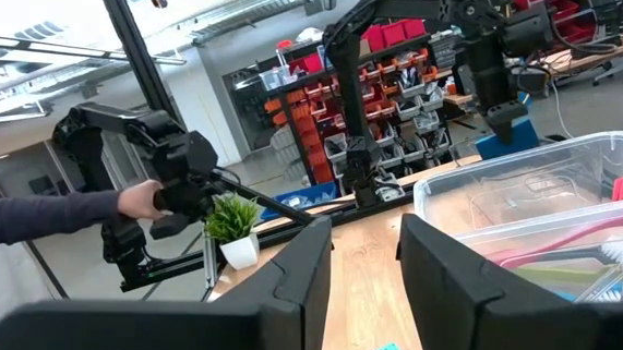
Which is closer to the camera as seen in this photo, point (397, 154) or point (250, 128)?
point (397, 154)

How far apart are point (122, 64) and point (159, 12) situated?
0.98 meters

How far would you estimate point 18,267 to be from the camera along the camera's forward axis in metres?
2.21

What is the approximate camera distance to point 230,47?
208.15 inches

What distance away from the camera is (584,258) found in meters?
0.29

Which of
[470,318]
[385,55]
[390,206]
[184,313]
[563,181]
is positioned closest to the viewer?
[184,313]

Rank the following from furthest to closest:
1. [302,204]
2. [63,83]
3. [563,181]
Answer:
[63,83]
[302,204]
[563,181]

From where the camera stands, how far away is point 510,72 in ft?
1.97

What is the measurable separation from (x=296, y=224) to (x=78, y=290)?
3.18 meters

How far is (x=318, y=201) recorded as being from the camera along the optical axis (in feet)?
8.60

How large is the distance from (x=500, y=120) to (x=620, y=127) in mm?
2998

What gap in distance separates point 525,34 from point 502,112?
0.13 metres

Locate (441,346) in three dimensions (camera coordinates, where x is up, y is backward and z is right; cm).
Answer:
(-3.7, -7.4, 2.8)

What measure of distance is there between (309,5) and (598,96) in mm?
3830

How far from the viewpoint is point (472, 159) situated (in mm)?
900

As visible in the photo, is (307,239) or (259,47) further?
(259,47)

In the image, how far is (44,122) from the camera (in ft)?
16.60

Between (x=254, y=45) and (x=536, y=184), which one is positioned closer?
(x=536, y=184)

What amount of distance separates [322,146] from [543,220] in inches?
96.43

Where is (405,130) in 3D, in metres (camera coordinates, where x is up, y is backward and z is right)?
(0.309, -2.403, 0.650)

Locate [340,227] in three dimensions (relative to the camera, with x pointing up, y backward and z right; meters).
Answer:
(-0.119, -0.799, 0.068)

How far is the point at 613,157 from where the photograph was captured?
39.8 centimetres

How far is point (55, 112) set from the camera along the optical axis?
5.00 metres
